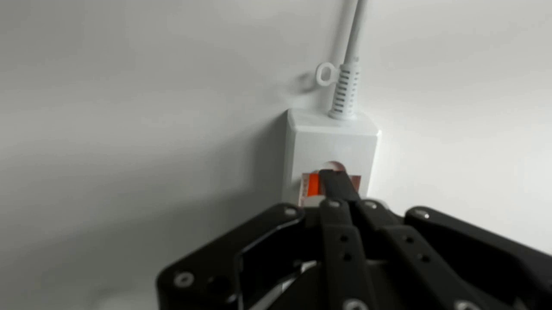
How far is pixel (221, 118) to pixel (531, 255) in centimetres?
16.2 centimeters.

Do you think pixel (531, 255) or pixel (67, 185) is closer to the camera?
Pixel (531, 255).

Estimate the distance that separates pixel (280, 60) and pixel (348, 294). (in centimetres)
14.4 centimeters.

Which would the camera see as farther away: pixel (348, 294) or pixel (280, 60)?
Pixel (280, 60).

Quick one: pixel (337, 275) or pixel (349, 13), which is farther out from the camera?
Pixel (349, 13).

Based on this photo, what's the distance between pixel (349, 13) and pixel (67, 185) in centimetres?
21.3 centimeters.

